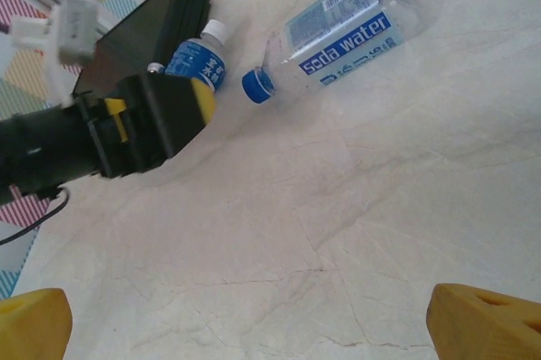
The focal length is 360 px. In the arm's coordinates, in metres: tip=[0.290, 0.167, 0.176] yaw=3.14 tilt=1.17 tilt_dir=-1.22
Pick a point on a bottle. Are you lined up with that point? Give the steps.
Bottle: pixel (368, 16)
Spot straight below the gripper: (435, 358)
Error right in the picture: about 0.032 m (measured parallel to the ground, though from here the point appears left of the landing spot)
Error up in the picture: about 0.222 m
Picture right, in the arm's axes = (cos(yaw), sin(yaw)) = (cos(3.14), sin(3.14)) = (-1.000, 0.002)
Picture up, in the arm's axes = (-sin(yaw), cos(yaw)) = (-0.002, -1.000)
Move = error right * picture right + error up * picture up = 0.032 * (-1.000, 0.002) + 0.222 * (-0.002, -1.000) = (-0.032, -0.222) m
New position = tip + move = (0.290, 0.167) + (-0.032, -0.222) = (0.258, -0.055) m
Length of the move = sqrt((-0.032)^2 + (-0.222)^2) = 0.224 m
Lined up (within 0.02 m)? 0.224 >= 0.02, so no
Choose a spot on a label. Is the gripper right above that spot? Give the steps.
Label: pixel (194, 60)
Spot straight below the gripper: (435, 358)
Error right in the picture: about -0.159 m
Error up in the picture: about 0.318 m
Picture right, in the arm's axes = (cos(yaw), sin(yaw)) = (cos(3.14), sin(3.14)) = (-1.000, 0.002)
Picture up, in the arm's axes = (-sin(yaw), cos(yaw)) = (-0.002, -1.000)
Move = error right * picture right + error up * picture up = -0.159 * (-1.000, 0.002) + 0.318 * (-0.002, -1.000) = (0.158, -0.318) m
New position = tip + move = (0.290, 0.167) + (0.158, -0.318) = (0.448, -0.151) m
Length of the move = sqrt(0.158^2 + (-0.318)^2) = 0.355 m
Lined up (within 0.02 m)? 0.355 >= 0.02, so no
